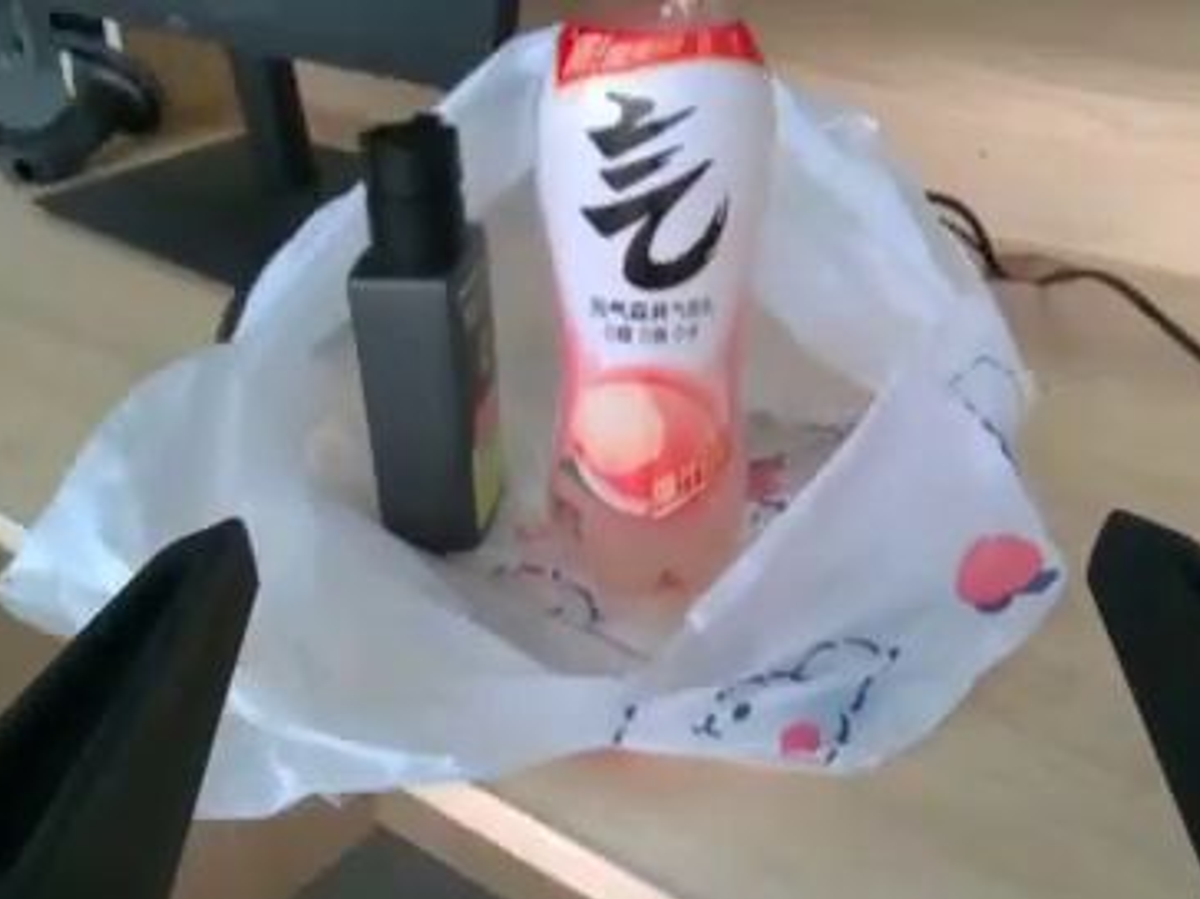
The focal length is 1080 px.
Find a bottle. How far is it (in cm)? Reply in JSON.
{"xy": [659, 94], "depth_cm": 27.4}
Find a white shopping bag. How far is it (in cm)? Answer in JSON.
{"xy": [431, 665], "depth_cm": 28.8}
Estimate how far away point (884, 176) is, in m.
0.394
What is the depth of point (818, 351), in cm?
41.4
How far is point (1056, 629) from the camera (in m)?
0.360
